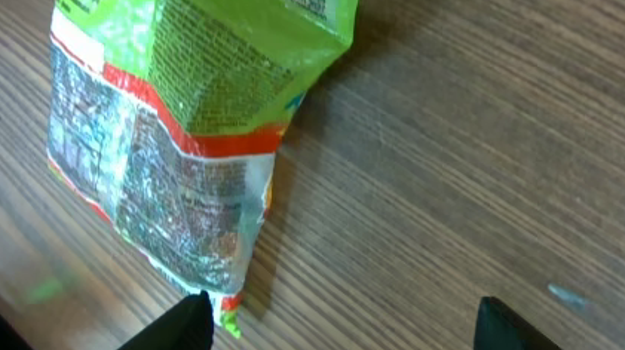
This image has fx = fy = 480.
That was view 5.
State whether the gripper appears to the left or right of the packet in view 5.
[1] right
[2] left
1
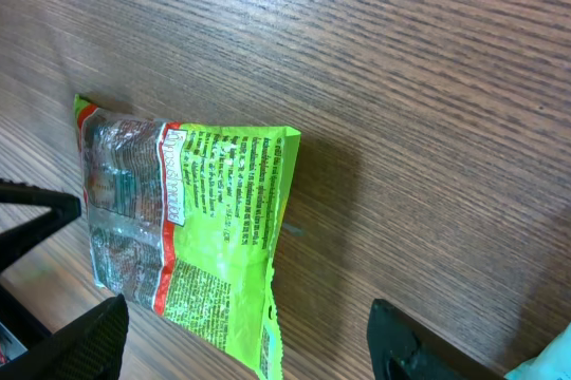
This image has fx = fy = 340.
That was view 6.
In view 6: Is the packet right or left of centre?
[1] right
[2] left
2
